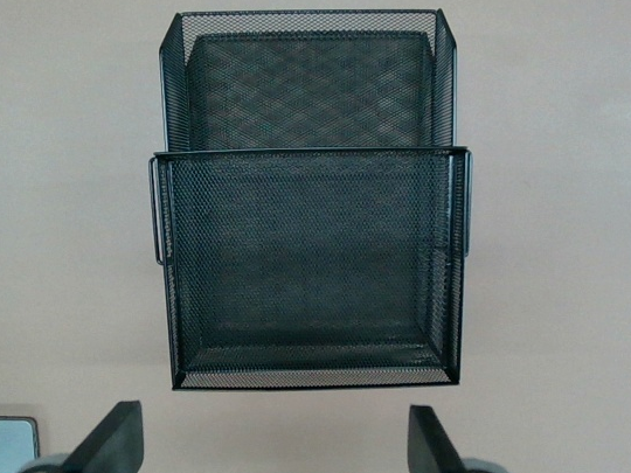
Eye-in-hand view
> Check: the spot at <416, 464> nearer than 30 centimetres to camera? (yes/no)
yes
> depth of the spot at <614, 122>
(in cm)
51.4 centimetres
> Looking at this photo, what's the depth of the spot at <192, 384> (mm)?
387 millimetres
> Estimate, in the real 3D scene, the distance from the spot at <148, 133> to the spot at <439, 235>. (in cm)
33.1 centimetres
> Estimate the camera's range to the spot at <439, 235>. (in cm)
42.2 centimetres
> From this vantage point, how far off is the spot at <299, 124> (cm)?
50.2 centimetres
